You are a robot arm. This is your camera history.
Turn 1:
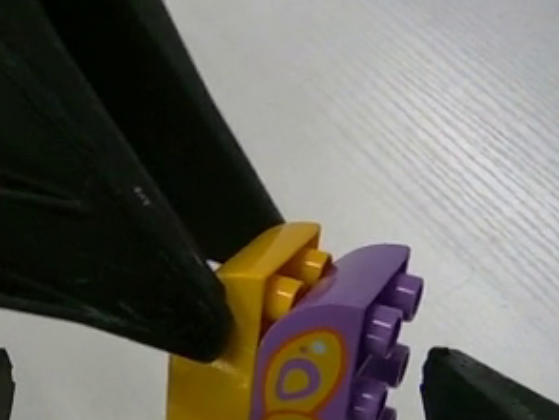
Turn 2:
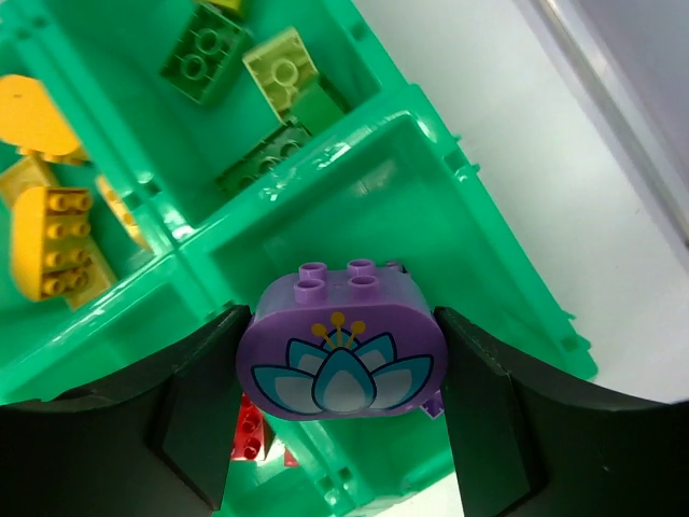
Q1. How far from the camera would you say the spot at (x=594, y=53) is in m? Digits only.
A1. 0.236

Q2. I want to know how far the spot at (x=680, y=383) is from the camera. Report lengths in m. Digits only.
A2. 0.244

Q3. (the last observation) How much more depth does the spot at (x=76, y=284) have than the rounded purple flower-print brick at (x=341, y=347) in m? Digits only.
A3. 0.136

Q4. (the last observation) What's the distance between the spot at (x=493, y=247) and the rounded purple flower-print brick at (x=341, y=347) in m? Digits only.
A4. 0.089

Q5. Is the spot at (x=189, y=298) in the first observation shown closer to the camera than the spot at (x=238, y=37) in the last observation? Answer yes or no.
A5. yes

